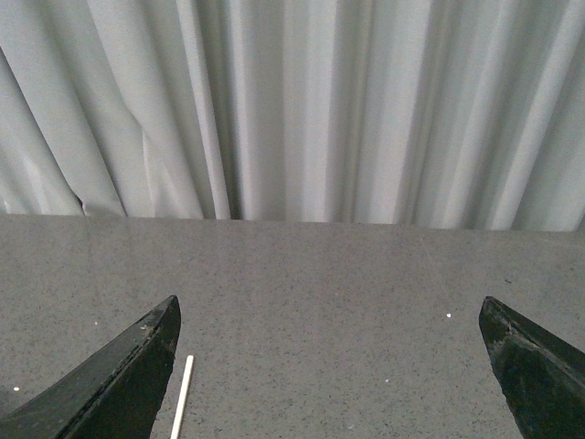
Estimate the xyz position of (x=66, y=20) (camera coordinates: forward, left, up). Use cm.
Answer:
(55.7, 35.0, 31.4)

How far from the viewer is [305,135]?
0.654 metres

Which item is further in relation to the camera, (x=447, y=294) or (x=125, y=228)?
(x=125, y=228)

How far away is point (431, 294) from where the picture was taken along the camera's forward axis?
52.6 cm

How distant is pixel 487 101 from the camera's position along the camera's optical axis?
0.582 metres

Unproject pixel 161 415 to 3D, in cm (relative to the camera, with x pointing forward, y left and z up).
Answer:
(36.5, 13.3, -19.4)

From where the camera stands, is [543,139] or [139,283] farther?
[543,139]

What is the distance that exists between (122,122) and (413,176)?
541 millimetres

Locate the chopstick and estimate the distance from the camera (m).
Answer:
[181,399], 0.379 m

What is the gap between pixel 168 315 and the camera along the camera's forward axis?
3.51 inches

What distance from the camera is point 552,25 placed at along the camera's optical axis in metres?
0.530

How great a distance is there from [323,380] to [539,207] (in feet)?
1.864

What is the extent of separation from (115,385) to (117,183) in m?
0.716

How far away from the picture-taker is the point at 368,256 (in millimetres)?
610

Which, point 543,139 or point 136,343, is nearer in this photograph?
point 136,343

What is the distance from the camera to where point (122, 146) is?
2.180ft

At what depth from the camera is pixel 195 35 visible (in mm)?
536

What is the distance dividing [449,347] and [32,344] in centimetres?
51.2
